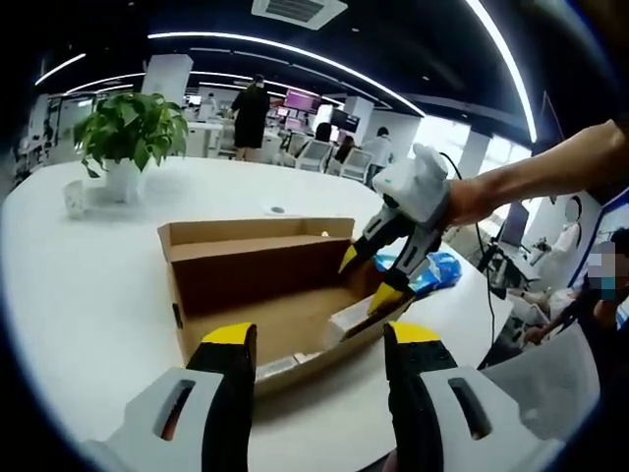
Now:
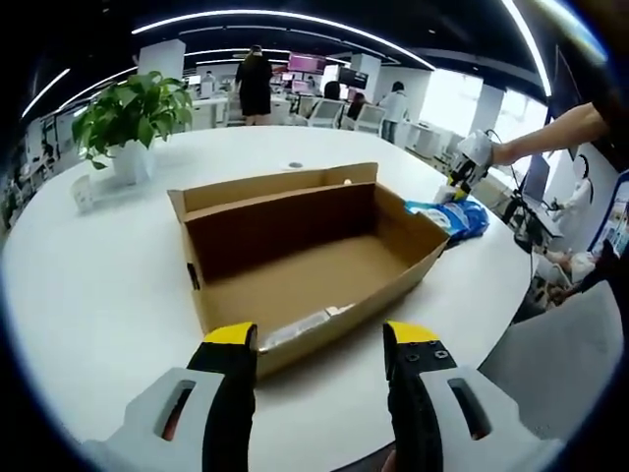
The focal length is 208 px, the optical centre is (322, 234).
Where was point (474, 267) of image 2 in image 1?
[442, 318]
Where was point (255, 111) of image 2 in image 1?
[246, 144]
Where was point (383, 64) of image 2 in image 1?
[376, 108]
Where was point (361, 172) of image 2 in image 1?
[338, 226]
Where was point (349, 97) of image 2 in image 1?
[339, 140]
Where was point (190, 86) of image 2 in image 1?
[189, 105]
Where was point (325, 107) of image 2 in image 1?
[314, 148]
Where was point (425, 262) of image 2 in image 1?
[391, 316]
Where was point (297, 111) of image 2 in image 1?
[287, 148]
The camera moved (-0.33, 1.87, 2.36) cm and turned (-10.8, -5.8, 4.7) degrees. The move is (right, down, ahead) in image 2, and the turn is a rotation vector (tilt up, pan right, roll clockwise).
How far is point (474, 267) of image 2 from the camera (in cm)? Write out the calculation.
Match in image 1: (442, 318)
Lens distortion: too large to triangulate
Depth ≈ 33.7 cm
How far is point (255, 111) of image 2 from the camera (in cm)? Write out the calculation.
Match in image 1: (246, 144)
Lens distortion: too large to triangulate
Depth ≈ 235.7 cm
